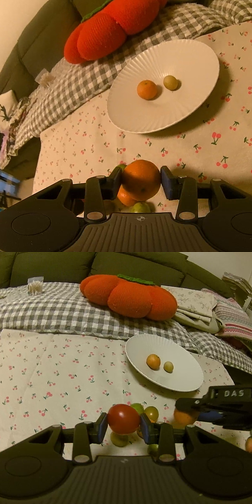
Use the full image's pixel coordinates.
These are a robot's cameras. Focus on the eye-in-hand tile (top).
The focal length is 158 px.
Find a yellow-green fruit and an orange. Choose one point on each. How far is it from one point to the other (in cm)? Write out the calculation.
Yellow-green fruit: at (170, 82), depth ≈ 25.6 cm
Orange: at (141, 179), depth ≈ 12.2 cm
Gap across the image ≈ 13.2 cm
Depth gap = 25.6 − 12.2 = 13.4 cm
Total distance = √(gap across the image² + depth gap²) = √(13.2² + 13.4²) = 18.8 cm
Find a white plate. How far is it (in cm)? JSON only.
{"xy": [193, 56], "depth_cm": 24.5}
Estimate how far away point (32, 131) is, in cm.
53.7
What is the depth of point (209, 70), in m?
0.206
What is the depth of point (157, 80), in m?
0.297
